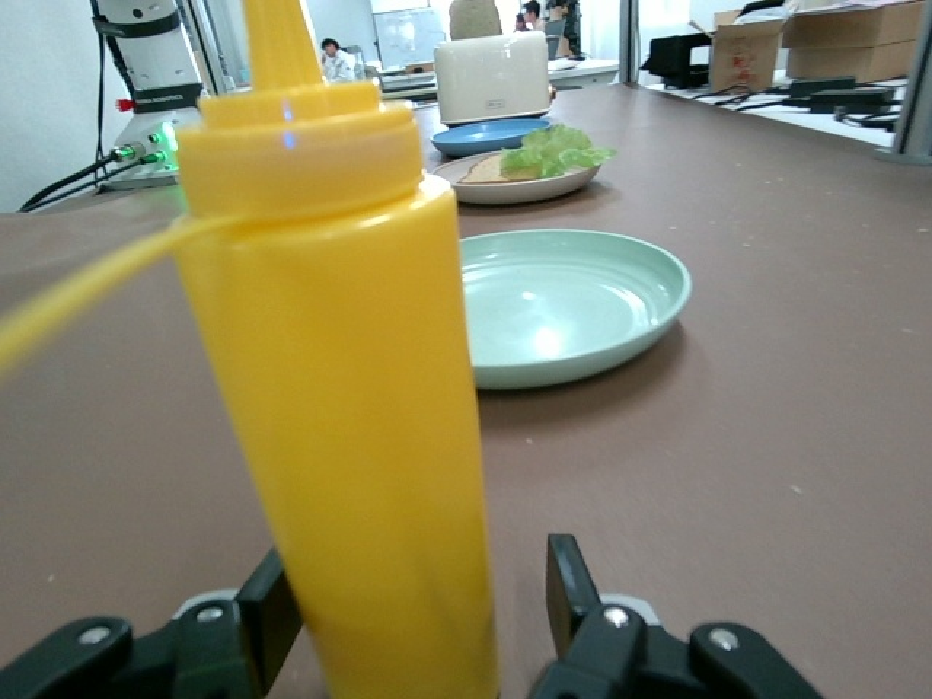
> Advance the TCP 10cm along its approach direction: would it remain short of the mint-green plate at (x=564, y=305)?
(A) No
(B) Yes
B
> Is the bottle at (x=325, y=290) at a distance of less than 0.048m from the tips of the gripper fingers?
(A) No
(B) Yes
A
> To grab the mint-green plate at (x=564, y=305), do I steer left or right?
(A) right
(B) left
A
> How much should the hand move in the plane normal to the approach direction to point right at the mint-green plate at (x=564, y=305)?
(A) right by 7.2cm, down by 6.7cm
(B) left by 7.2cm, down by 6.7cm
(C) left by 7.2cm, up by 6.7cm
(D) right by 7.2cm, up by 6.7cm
D
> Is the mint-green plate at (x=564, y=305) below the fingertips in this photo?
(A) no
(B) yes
A
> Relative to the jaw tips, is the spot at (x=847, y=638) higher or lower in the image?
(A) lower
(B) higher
A
